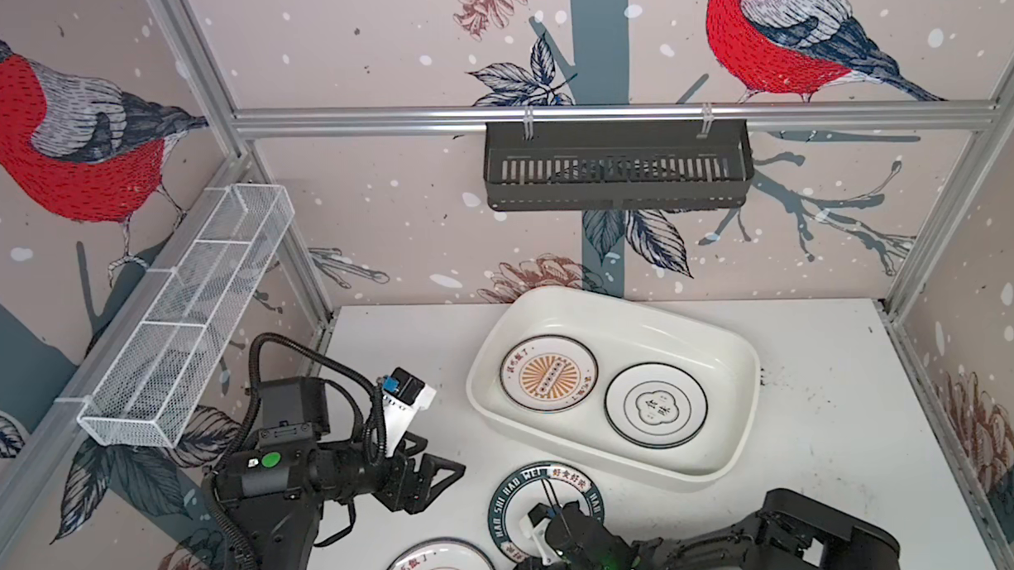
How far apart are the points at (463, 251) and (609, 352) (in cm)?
34.8
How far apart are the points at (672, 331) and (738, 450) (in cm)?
28.2
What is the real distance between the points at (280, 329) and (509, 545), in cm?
62.2
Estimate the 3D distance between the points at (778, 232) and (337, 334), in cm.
89.5
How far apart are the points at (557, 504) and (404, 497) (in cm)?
20.1
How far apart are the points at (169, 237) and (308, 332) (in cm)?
44.4
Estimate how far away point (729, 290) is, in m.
1.259
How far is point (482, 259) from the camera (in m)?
1.196
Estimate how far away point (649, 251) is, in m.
1.192
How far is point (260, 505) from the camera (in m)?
0.495
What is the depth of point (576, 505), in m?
0.751
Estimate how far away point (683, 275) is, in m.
1.231
